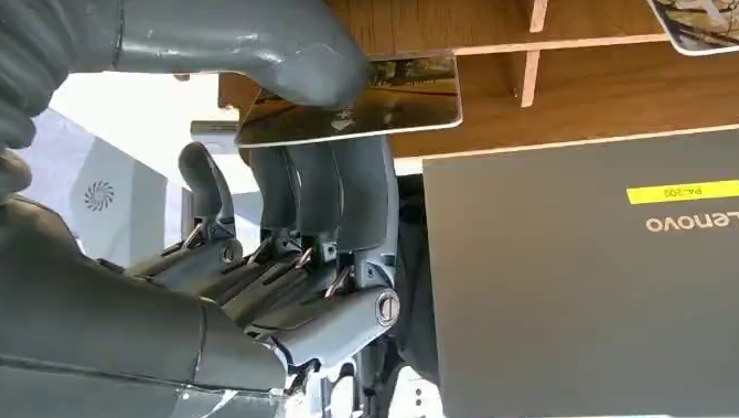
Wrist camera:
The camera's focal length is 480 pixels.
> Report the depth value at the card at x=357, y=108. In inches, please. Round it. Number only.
5
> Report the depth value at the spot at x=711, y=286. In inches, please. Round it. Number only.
12
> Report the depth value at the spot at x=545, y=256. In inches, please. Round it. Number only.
13
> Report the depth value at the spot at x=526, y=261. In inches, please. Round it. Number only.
13
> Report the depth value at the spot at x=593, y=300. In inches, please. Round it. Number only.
12
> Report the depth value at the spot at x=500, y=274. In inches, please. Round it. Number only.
13
